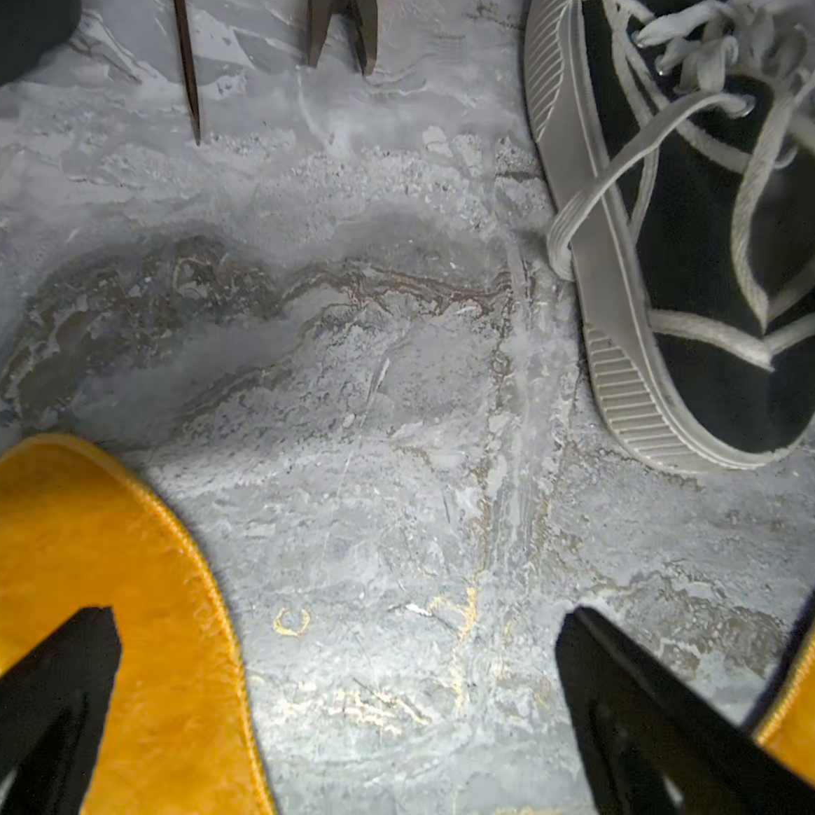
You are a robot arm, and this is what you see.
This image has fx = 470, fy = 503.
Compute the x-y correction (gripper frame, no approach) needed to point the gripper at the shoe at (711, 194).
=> Right: 14.2 centimeters, up: 6.4 centimeters.
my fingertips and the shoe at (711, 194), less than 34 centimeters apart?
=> Yes.
